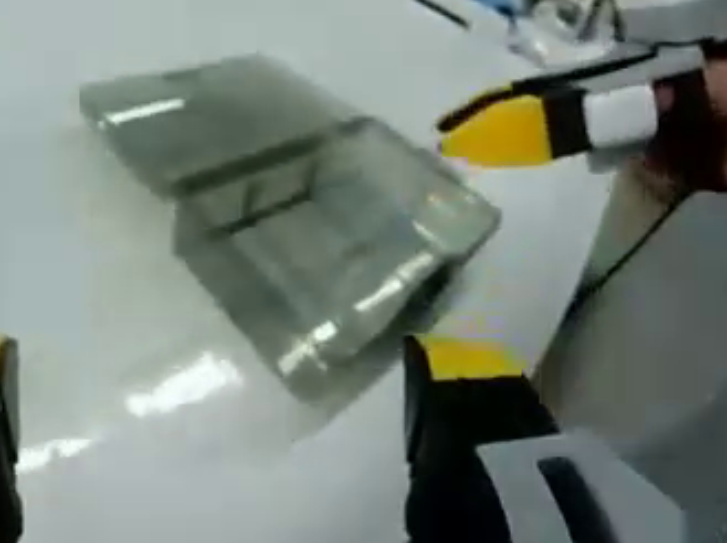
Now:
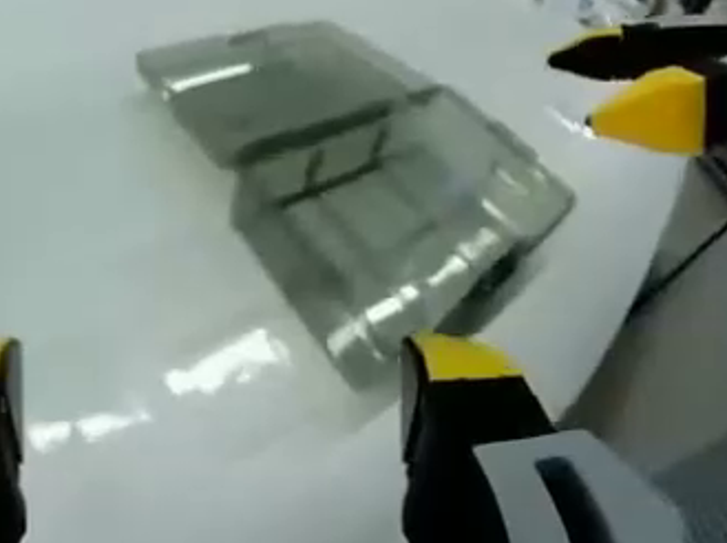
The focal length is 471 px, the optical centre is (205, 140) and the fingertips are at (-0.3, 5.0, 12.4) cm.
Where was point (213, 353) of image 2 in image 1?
[163, 373]
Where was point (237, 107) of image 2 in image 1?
[175, 139]
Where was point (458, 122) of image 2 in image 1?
[386, 150]
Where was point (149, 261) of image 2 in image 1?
[97, 288]
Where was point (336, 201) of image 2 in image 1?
[274, 228]
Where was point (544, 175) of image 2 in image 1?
[472, 196]
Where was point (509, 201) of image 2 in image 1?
[438, 222]
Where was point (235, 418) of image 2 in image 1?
[193, 433]
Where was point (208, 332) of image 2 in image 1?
[157, 354]
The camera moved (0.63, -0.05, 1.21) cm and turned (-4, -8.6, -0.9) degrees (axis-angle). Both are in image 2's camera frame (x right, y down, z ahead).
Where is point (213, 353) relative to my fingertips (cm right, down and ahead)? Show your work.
In image 1: (163, 373)
Lens distortion: too large to triangulate
Estimated depth ≈ 18.6 cm
Right of the camera ≈ 0.3 cm
Down from the camera ≈ 9.1 cm
From the fingertips = (right, down, depth) - fingertips = (0.3, 9.1, 18.6) - (-0.3, 5.0, 12.4) = (0.6, 4.1, 6.2) cm
If I closed now, would that point be between the fingertips? no
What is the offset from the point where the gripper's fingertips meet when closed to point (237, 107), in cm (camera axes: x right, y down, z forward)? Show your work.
In image 1: (175, 139)
Lens distortion: small
Corrected for the turn = (175, 139) rotated by (4, 8.6, 0.9) degrees = (246, 106)
Disparity in x = 246 - 237 = 9 px, too small to triangulate
Estimated depth ≈ 27.1 cm
Right of the camera = (x - centre x) * depth / focal length = (237 - 205) * 27.1 / 471 = 1.8 cm
Down from the camera = (y - centre y) * depth / focal length = (107 - 140) * 27.1 / 471 = -1.9 cm
From the fingertips = (right, down, depth) - fingertips = (1.8, -1.9, 27.1) - (-0.3, 5.0, 12.4) = (2.1, -6.9, 14.7) cm
If I closed now, would that point be between the fingertips? no
